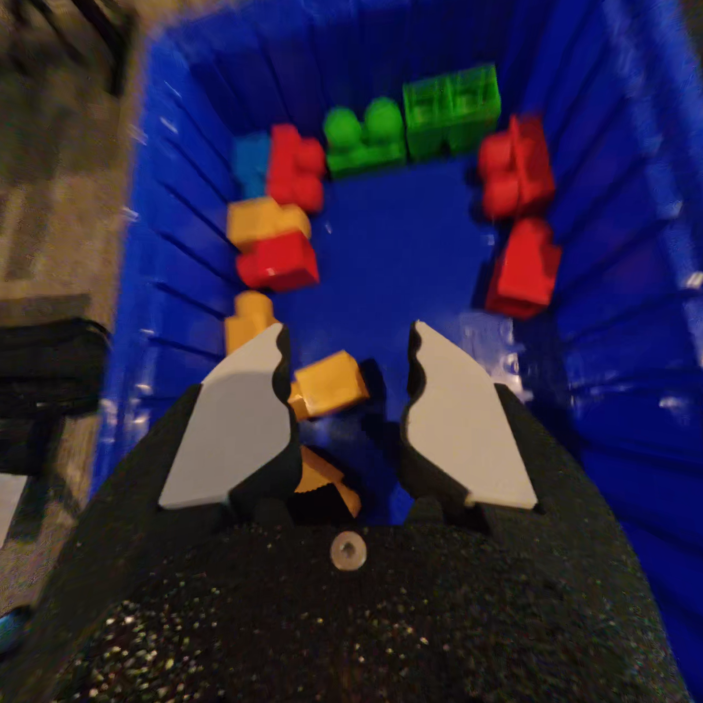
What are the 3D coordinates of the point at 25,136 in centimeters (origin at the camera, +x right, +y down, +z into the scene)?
(-176.8, -116.8, 160.1)

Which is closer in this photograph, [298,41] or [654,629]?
[654,629]

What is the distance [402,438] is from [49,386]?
141.8cm

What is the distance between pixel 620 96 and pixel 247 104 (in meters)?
0.236

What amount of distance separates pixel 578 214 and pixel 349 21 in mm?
183

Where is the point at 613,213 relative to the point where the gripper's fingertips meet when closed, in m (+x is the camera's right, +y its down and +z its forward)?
(0.132, -0.058, 0.005)

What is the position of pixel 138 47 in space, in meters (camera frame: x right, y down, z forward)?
(-1.123, -1.603, 1.556)

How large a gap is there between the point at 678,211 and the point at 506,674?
0.562 ft

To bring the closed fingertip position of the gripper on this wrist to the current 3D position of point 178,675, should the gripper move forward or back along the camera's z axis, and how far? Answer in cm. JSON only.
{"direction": "back", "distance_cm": 10.6}

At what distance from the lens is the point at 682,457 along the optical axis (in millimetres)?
122

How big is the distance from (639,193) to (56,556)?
1710mm

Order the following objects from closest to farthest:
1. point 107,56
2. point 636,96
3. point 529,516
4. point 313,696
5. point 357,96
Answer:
point 313,696, point 529,516, point 636,96, point 357,96, point 107,56

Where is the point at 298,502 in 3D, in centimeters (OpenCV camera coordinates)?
(-3.2, 9.2, 18.0)

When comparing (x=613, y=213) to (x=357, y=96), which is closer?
(x=613, y=213)

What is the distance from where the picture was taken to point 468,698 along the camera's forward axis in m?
0.037

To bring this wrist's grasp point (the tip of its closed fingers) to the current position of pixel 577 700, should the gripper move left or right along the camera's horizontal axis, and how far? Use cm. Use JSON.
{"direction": "right", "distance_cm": 2.8}

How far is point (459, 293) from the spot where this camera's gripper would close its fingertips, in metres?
0.119

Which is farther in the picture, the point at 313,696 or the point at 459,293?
the point at 459,293

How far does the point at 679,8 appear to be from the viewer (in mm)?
235

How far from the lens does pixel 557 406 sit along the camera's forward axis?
0.196 m

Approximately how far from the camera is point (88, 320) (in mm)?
1172

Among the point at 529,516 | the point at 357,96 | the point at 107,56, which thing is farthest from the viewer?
the point at 107,56

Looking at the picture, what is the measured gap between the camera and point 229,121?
0.239 meters

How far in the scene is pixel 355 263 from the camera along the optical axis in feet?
0.798

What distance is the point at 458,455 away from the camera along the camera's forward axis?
69 millimetres

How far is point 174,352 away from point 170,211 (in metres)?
0.086

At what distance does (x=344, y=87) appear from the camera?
218 mm
